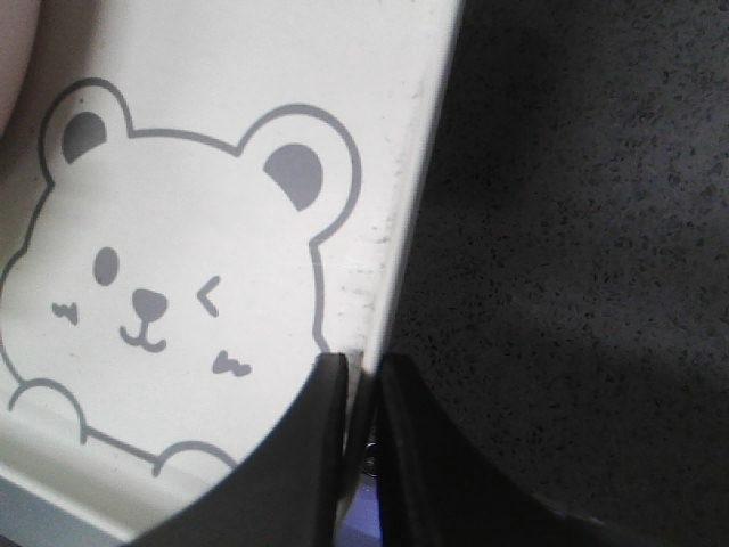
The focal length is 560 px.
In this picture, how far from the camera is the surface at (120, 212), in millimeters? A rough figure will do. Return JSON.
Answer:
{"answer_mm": 161}
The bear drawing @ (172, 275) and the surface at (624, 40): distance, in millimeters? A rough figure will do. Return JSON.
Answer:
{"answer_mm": 199}
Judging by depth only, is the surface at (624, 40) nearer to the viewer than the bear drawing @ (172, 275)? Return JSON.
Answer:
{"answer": false}
